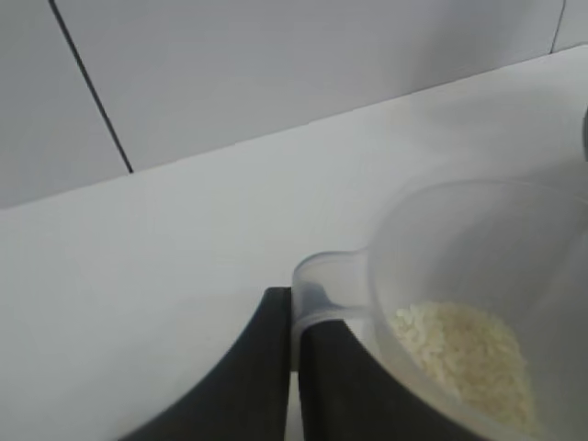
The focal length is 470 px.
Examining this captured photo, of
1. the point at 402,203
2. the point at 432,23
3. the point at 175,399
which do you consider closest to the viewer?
the point at 175,399

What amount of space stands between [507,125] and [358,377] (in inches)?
12.81

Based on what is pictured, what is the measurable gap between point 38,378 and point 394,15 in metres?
0.335

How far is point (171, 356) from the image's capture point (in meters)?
0.249

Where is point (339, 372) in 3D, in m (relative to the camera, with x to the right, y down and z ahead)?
(0.007, 0.028, 0.080)

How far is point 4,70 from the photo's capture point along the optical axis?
30.9 cm

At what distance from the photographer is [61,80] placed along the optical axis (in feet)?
1.058

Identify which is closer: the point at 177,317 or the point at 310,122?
the point at 177,317

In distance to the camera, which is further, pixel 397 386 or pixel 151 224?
pixel 151 224

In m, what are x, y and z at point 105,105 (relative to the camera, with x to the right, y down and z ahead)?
(-0.139, -0.074, 0.342)

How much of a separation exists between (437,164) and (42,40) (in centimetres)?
27.2

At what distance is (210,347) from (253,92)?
20.4 centimetres

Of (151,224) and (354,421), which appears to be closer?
(354,421)

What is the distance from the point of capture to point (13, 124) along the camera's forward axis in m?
0.333

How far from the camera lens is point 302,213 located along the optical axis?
1.041 feet

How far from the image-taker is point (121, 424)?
226mm

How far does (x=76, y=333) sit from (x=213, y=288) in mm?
80

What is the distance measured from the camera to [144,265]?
0.305 m

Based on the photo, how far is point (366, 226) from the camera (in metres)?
0.298

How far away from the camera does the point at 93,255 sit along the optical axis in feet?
1.050

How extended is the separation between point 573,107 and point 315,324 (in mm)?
346

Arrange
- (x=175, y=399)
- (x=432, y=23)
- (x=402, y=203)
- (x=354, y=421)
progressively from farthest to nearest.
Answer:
(x=432, y=23), (x=402, y=203), (x=175, y=399), (x=354, y=421)

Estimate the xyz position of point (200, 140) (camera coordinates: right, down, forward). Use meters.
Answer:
(-0.080, -0.055, 0.384)
